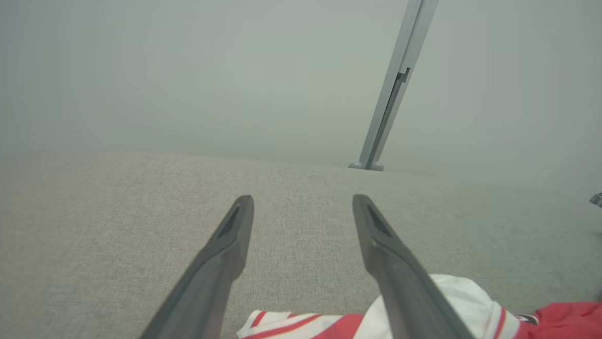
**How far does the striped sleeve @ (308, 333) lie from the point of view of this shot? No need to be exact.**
14 centimeters

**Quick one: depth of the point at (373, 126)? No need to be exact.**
69 centimeters

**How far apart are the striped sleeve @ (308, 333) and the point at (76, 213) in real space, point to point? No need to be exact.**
24 centimeters

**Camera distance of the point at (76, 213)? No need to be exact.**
23 centimeters

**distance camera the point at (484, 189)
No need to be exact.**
41 centimeters

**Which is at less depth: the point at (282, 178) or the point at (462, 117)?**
The point at (282, 178)

